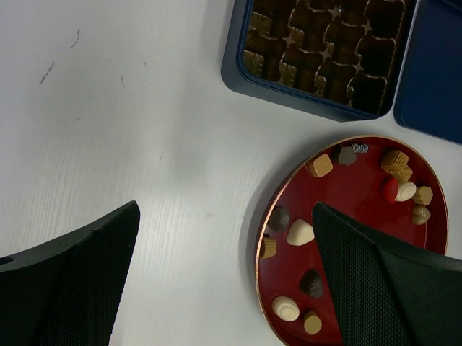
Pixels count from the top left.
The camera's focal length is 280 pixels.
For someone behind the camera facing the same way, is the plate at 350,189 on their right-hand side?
Yes.
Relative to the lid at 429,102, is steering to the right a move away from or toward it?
Toward.
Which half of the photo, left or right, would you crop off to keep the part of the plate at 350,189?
Left.
